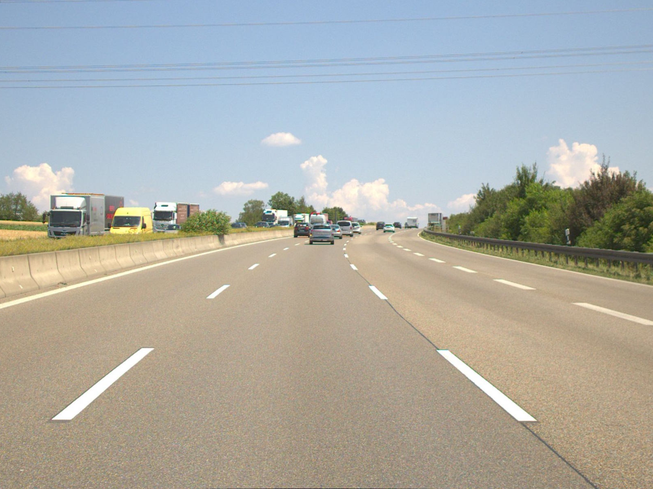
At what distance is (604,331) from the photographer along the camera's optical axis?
68.8 feet

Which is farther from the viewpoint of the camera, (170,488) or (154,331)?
(154,331)

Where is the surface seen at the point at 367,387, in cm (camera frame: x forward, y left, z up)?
(1325, -39, -135)

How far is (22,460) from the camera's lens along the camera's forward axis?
897 centimetres

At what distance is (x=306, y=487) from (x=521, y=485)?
1.30m

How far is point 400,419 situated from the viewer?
11045mm

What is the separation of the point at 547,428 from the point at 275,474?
2.88 m

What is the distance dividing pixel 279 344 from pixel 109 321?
15.9ft

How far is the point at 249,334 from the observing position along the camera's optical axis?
1930 cm

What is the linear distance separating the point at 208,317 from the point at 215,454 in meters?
13.8

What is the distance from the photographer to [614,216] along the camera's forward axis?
67769 mm

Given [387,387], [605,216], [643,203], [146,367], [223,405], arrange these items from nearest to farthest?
[223,405] → [387,387] → [146,367] → [643,203] → [605,216]

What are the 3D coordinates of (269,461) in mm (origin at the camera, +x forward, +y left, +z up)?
(9157, 371, -1412)

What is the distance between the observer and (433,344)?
59.6ft

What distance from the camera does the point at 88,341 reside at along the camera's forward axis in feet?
59.1

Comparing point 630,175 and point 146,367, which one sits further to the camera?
point 630,175

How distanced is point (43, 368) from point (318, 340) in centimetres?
490

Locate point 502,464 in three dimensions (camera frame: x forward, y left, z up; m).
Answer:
(9.06, -1.14, -1.42)

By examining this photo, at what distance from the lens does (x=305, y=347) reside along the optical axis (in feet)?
57.3

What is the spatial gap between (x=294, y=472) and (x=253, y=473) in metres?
0.25

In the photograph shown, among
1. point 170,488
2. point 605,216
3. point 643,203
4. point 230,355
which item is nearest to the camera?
point 170,488

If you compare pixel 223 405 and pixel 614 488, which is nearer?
pixel 614 488

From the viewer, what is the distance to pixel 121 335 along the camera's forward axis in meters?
18.8
